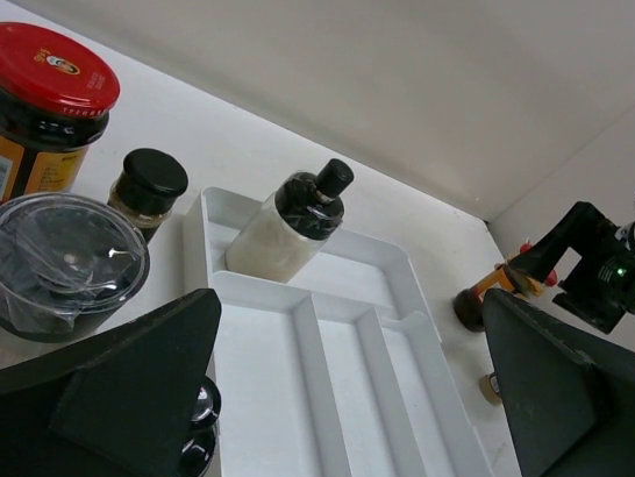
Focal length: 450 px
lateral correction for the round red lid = left
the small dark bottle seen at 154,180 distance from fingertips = 19.2 centimeters
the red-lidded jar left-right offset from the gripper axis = left: 15.6 centimeters
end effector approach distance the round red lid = 14.4 centimeters
